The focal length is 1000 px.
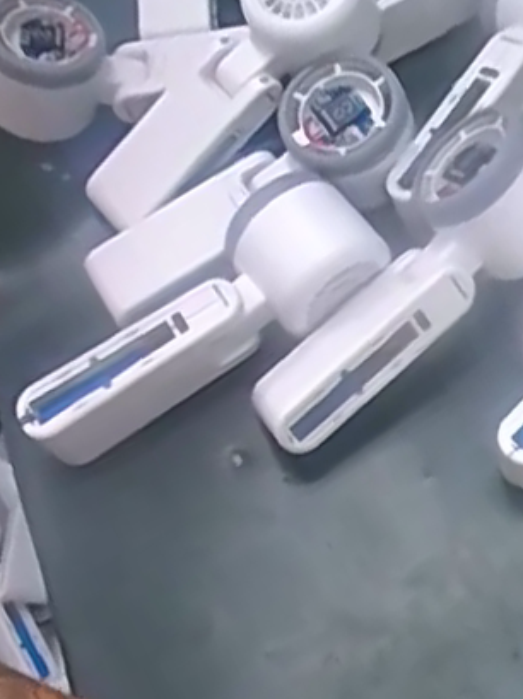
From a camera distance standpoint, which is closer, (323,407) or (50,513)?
(323,407)

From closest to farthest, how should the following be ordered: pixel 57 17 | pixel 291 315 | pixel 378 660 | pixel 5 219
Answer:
pixel 378 660 < pixel 291 315 < pixel 57 17 < pixel 5 219

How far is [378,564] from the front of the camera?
1.328ft

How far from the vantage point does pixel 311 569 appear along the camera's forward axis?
408 millimetres

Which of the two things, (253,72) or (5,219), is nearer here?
(253,72)

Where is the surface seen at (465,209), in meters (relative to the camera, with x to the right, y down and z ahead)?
(0.083, -0.057, 0.401)

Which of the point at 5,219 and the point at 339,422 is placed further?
the point at 5,219

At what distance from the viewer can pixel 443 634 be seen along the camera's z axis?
39.0 cm

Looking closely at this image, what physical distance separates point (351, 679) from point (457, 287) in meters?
0.16

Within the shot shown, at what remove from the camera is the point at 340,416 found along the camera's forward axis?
1.346ft

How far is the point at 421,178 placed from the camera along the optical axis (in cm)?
42.1

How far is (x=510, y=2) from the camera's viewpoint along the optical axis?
0.47 m

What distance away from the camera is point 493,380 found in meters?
0.42

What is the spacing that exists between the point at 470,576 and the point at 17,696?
17.6 cm

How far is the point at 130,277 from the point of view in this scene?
0.46 metres

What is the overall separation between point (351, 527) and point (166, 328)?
0.371 feet

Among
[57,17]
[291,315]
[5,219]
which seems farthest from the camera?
[5,219]

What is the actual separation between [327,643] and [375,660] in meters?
0.02

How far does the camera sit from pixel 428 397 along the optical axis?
1.388 feet

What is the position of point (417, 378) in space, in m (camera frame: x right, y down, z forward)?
(0.066, 0.012, 0.418)

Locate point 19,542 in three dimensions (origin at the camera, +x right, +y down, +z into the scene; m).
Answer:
(-0.179, 0.144, 0.769)

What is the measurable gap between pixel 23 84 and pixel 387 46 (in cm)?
17.7

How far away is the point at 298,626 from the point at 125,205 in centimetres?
21.0
